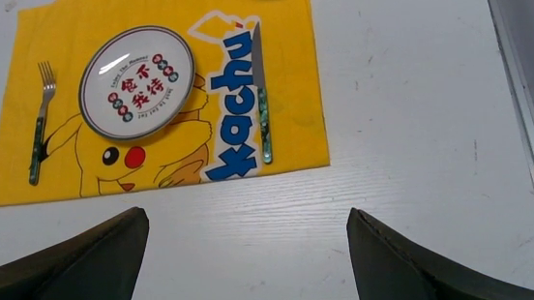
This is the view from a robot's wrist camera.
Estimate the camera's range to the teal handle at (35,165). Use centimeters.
61.0cm
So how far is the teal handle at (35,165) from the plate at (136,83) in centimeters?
21.3cm
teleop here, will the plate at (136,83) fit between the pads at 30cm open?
Yep
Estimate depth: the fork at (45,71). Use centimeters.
66.2cm
